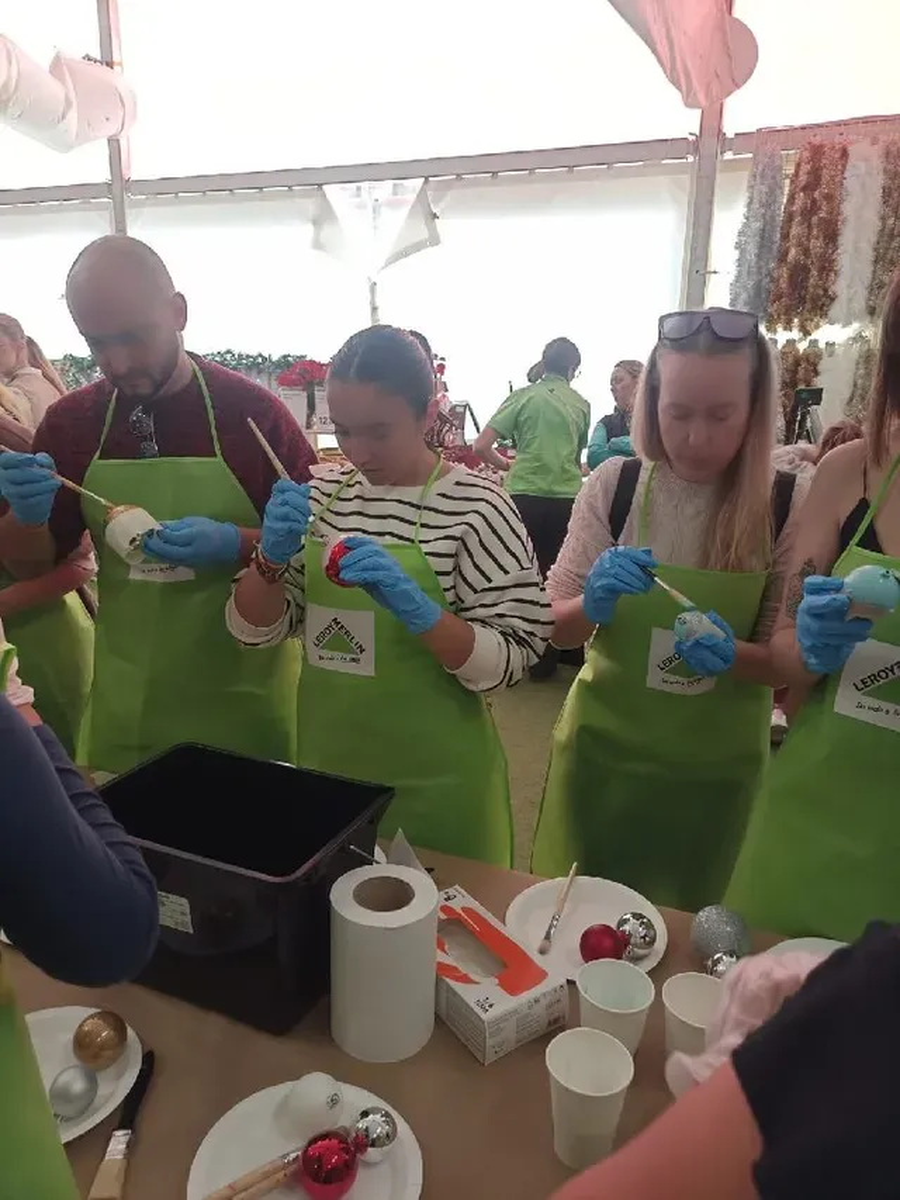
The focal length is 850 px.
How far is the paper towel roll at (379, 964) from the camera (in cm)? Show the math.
Edges: (385, 863), (385, 1064)
Actual size ≈ 23.6 cm
Size in the image = 1064 - 863 = 201 px
Distance = focal length × actual size / size in the image = 850 × 23.6 / 201 = 99.8 cm
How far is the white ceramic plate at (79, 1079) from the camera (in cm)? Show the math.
Edges: (43, 1009), (82, 1137)
Actual size ≈ 15.6 cm
Size in the image = √((82 - 43)² + (1137 - 1009)²) = 134 px
Distance = focal length × actual size / size in the image = 850 × 15.6 / 134 = 99.0 cm
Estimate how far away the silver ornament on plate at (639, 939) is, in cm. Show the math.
Edges: (636, 911), (636, 961)
Actual size ≈ 7.0 cm
Size in the image = 961 - 911 = 50 px
Distance = focal length × actual size / size in the image = 850 × 7.0 / 50 = 119.0 cm
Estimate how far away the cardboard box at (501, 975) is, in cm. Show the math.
Edges: (438, 913), (562, 1027)
Actual size ≈ 20.9 cm
Size in the image = √((562 - 438)² + (1027 - 913)²) = 168 px
Distance = focal length × actual size / size in the image = 850 × 20.9 / 168 = 105.7 cm
